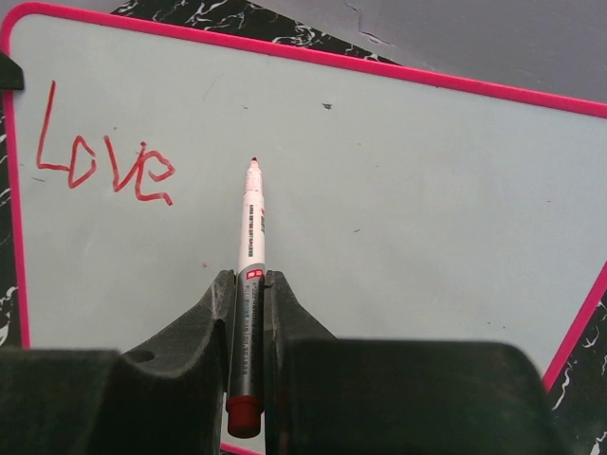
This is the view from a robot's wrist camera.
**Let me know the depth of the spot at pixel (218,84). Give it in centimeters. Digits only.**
21.4

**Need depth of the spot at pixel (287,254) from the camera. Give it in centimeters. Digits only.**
24.0

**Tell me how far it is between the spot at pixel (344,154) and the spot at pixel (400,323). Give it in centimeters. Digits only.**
10.6

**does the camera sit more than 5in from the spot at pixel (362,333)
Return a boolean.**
true

